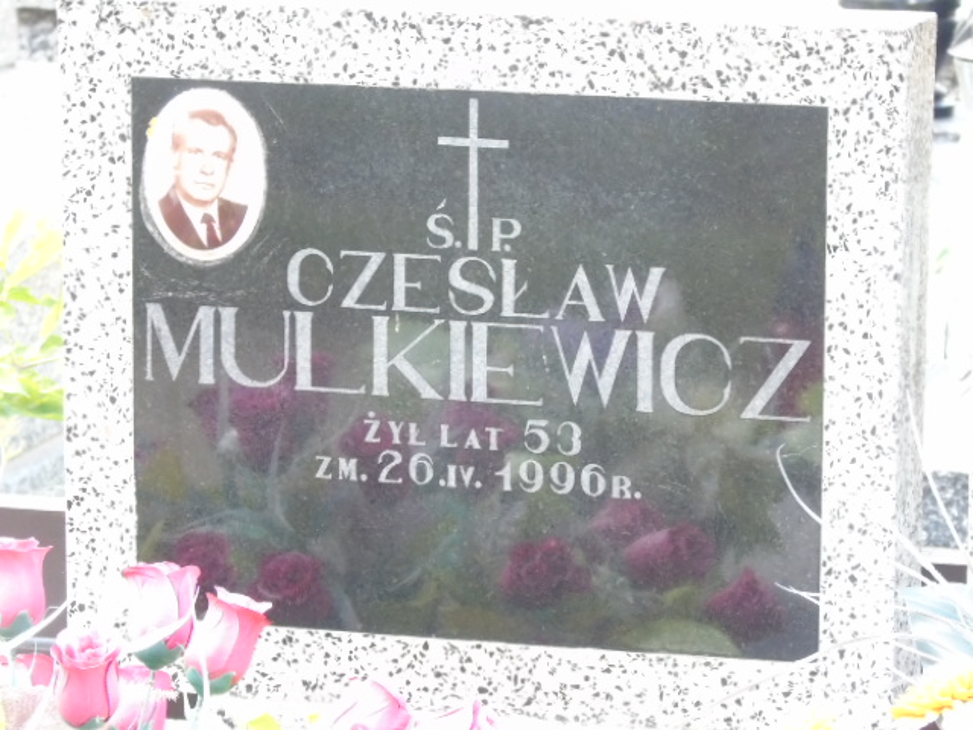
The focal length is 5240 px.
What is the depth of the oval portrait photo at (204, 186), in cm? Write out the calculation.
Endpoints: (204, 88), (204, 264)
Physical size ≈ 12.1 cm
Apparent size = 264 - 88 = 176 px
Depth = focal length × physical size / apparent size = 5240 × 12.1 / 176 = 360.2 cm
